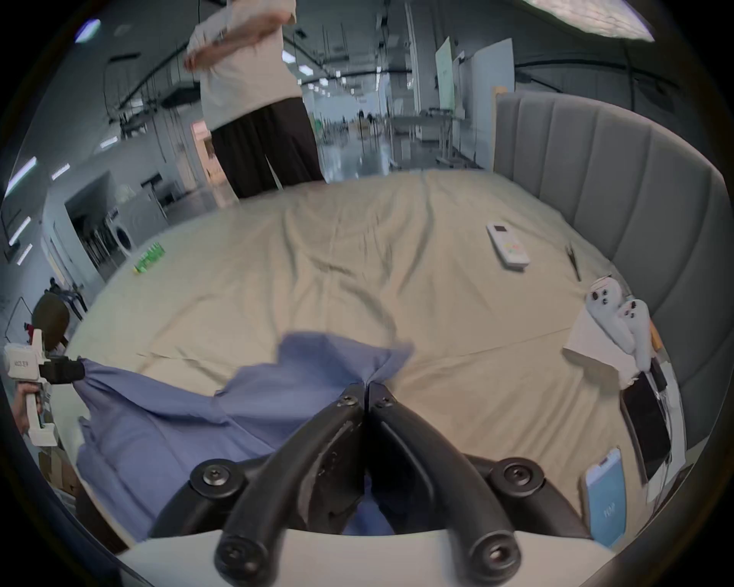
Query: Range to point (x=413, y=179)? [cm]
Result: 66.6 cm, roughly.
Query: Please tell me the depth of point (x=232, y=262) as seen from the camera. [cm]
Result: I'd estimate 42.1 cm.
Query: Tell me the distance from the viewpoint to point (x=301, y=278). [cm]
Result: Roughly 34.6 cm from the viewpoint.
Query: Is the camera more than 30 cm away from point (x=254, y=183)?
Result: Yes.
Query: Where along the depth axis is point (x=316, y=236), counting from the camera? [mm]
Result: The camera is 441 mm from point (x=316, y=236).
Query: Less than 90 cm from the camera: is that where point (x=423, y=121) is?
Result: No.
